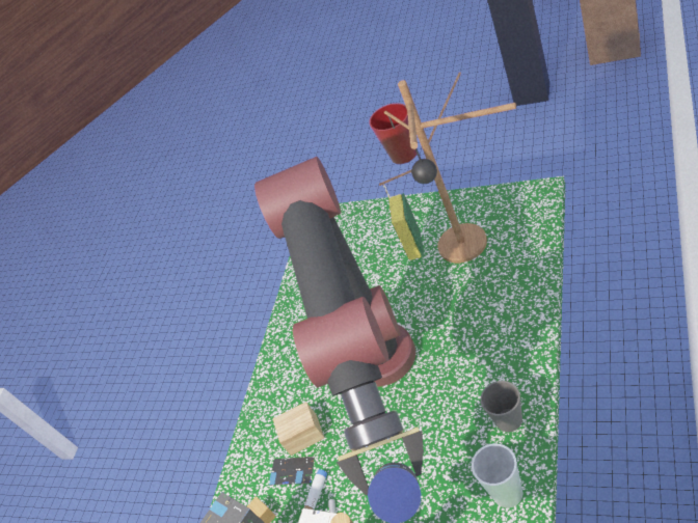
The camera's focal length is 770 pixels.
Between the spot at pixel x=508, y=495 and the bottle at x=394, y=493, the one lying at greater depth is the spot at pixel x=508, y=495.
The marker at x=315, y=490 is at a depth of 1.38 meters.
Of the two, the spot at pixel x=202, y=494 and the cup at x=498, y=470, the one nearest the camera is the cup at x=498, y=470.
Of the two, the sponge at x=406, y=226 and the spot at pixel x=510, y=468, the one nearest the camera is the spot at pixel x=510, y=468.
